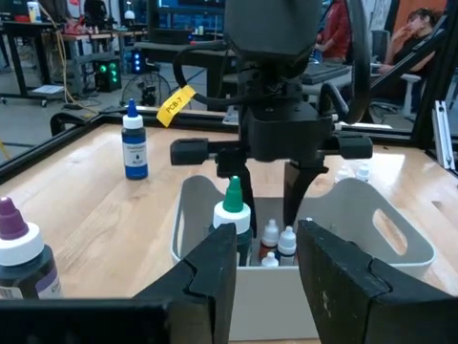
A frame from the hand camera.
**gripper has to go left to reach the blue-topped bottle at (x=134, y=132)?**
yes

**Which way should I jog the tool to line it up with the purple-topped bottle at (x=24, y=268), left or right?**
left

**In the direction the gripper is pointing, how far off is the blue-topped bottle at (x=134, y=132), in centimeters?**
32.8 centimeters

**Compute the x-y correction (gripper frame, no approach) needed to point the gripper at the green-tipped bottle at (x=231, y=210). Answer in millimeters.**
14 millimeters to the left, then 54 millimeters down

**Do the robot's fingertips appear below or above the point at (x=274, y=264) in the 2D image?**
above

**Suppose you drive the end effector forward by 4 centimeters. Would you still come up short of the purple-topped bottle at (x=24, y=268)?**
yes

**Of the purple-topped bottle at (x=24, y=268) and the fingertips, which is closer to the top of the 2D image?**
the fingertips

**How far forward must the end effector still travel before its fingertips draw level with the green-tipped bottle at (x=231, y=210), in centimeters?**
12.2 centimeters

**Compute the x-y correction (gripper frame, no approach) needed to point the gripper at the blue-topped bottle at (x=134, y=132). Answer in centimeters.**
15.3 centimeters to the left, then 3.6 centimeters down

